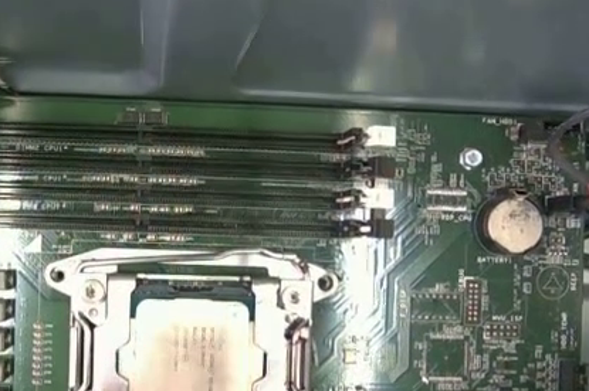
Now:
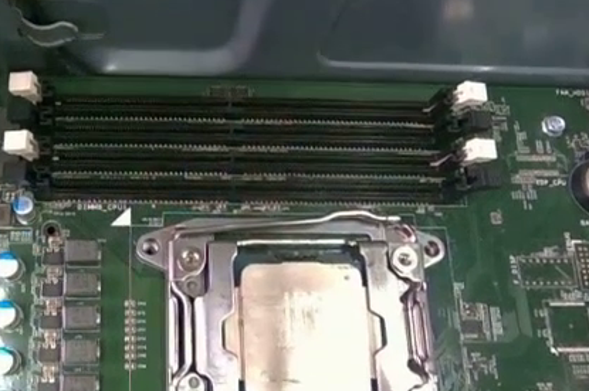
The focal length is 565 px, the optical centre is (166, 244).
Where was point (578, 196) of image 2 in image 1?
[479, 234]
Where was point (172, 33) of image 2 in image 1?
[78, 65]
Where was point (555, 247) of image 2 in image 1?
[447, 283]
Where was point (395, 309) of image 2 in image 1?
[279, 343]
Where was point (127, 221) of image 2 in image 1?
[37, 248]
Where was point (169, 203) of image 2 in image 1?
[78, 231]
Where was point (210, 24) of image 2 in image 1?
[114, 63]
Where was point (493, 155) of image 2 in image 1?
[390, 202]
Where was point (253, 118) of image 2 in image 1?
[164, 146]
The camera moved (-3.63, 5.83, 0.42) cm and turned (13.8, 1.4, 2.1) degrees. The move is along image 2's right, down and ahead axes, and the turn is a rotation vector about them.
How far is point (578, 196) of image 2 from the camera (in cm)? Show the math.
Same point in image 1: (479, 234)
Lens distortion: too large to triangulate
Estimated depth ≈ 19.8 cm
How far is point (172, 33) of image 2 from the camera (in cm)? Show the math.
Same point in image 1: (78, 65)
Lens distortion: small
Without the rotation = (78, 65) rotated by (-13.8, -1.4, -2.1) degrees = (64, 210)
Shift in y = 210 - 33 = 177 px
Pixels from centre = 210 - 244 = -34 px
Depth = (focal length * move down - pixels from centre * move ahead) / shift = (565 * 5.83 - (-34) * 0.42) / 177 = (3293.95 - (-14.28)) / 177 = 3308.23 / 177 = 18.7 cm
